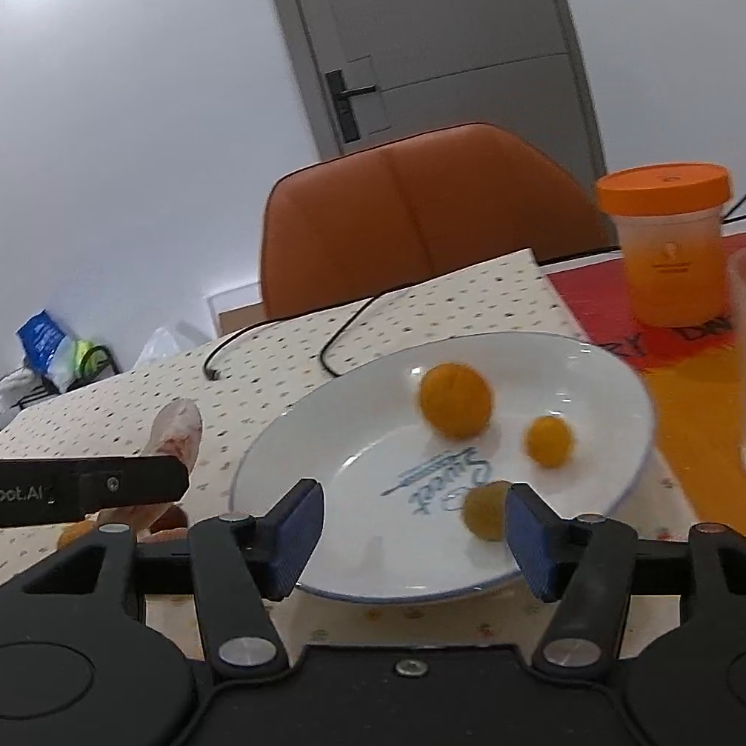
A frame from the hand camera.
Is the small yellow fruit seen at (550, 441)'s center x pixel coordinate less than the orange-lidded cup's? Yes
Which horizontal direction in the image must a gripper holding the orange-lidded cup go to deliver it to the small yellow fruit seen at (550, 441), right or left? Left
